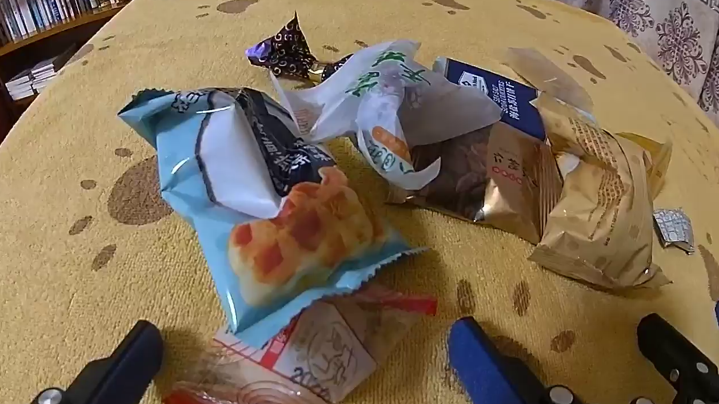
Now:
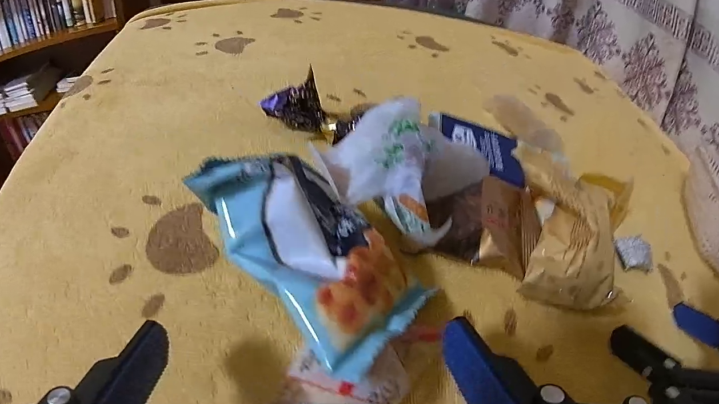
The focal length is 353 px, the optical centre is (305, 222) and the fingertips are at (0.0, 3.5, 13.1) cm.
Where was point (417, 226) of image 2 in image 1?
[395, 166]
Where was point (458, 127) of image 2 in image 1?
[467, 73]
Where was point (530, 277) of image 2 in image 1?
[548, 239]
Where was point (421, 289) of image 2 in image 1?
[402, 246]
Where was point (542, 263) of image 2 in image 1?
[562, 224]
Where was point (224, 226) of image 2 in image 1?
[162, 161]
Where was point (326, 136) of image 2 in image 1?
[314, 82]
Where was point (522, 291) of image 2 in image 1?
[538, 258]
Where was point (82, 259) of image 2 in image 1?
[49, 213]
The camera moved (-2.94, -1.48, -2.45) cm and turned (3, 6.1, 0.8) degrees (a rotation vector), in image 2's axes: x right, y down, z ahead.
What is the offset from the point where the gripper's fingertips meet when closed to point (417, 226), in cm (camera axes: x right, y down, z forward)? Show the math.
Match in image 1: (395, 166)
Lens distortion: small
With the camera's turn undone = (395, 166) rotated by (-3, -6.1, -0.8) degrees = (355, 185)
Shift in x = 355 - 417 = -62 px
Pixels from centre = 355 - 305 = 50 px
Depth = (focal length * move right - pixels from centre * move ahead) / shift = (353 * (-2.94) - 50 * (-2.45)) / (-62) = (-1037.82 - (-122.5)) / (-62) = -915.32 / (-62) = 14.8 cm
Right of the camera ~ 4.9 cm
Down from the camera ~ 0.2 cm
From the fingertips = (right, down, depth) - fingertips = (4.9, 0.2, 14.8) - (0.0, 3.5, 13.1) = (4.9, -3.3, 1.7) cm
Is that point where the fingertips would close? no
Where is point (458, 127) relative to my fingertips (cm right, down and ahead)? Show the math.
Match in image 1: (467, 73)
Lens distortion: too large to triangulate
Estimated depth ~ 21.7 cm
Right of the camera ~ 10.4 cm
Down from the camera ~ -6.5 cm
From the fingertips = (right, down, depth) - fingertips = (10.4, -6.5, 21.7) - (0.0, 3.5, 13.1) = (10.4, -10.0, 8.6) cm
Is that point where the fingertips would close? no
